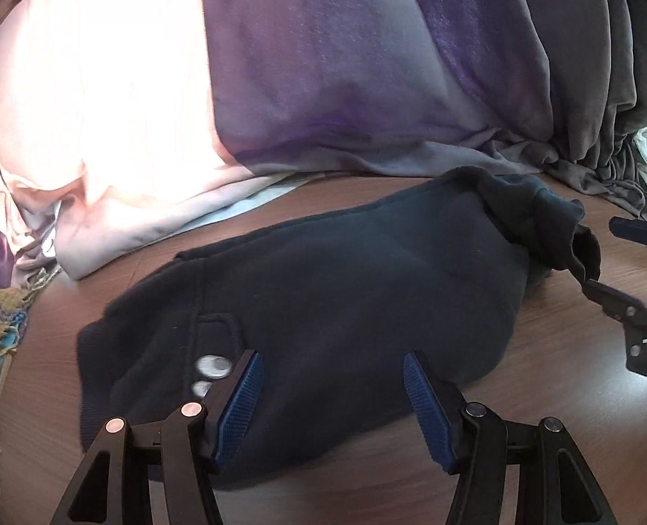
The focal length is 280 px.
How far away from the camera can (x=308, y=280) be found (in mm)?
207

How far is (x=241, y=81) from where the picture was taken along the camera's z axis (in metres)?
0.264

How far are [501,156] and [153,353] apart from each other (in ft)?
1.545

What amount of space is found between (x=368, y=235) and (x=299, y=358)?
0.395 feet

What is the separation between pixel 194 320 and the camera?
17.9 centimetres

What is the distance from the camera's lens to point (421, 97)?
281 millimetres

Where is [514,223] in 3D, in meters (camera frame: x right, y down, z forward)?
(0.160, -0.036, 0.198)

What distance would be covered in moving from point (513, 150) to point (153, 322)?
515 millimetres

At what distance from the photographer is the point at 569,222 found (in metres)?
0.142

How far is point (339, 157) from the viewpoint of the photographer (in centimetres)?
35.7

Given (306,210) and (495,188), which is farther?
(306,210)

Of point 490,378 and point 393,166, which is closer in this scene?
point 490,378

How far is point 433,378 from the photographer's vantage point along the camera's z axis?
3.45 inches

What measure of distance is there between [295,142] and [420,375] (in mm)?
319

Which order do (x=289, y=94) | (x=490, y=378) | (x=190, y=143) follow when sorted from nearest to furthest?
(x=490, y=378) → (x=289, y=94) → (x=190, y=143)

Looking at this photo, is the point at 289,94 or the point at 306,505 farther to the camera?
the point at 289,94

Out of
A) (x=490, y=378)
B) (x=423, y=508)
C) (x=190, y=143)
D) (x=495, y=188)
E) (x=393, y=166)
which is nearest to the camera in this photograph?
(x=423, y=508)

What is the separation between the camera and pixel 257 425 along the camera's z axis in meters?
0.128

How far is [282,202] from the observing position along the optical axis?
1.145 ft

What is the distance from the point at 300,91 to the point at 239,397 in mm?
288

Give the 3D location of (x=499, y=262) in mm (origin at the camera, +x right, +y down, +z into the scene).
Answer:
(131, -2, 182)

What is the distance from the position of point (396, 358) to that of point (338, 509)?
0.098 metres

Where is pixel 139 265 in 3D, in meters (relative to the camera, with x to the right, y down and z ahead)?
(-0.230, -0.001, 0.300)
